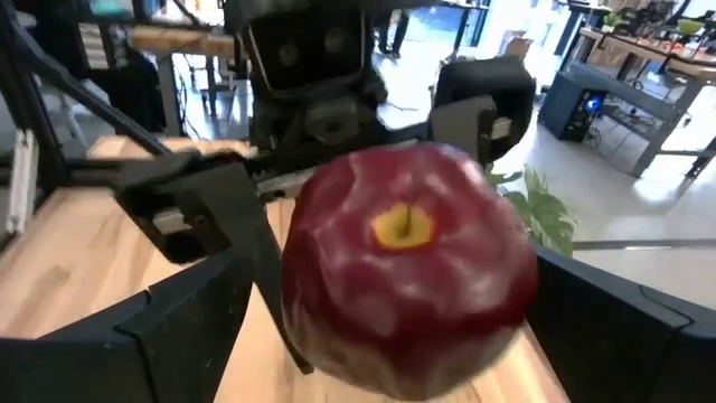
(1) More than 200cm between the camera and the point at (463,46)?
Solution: Yes.
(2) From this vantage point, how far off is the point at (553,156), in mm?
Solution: About 2957mm.
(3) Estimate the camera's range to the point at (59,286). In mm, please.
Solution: About 465mm.
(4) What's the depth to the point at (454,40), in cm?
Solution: About 459.7cm.
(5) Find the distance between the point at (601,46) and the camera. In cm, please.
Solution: About 312.6cm.
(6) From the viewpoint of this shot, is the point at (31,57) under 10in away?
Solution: No.
